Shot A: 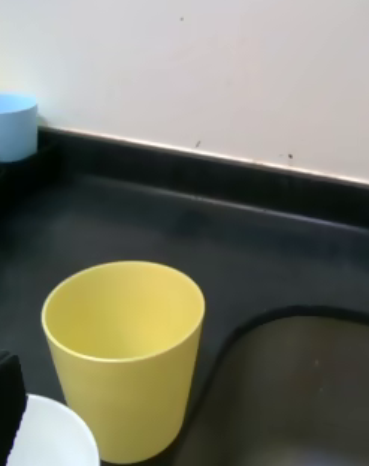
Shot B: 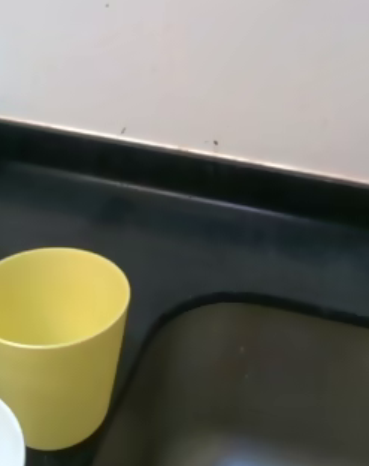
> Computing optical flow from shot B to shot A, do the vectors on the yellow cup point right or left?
Right.
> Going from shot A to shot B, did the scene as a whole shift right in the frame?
No.
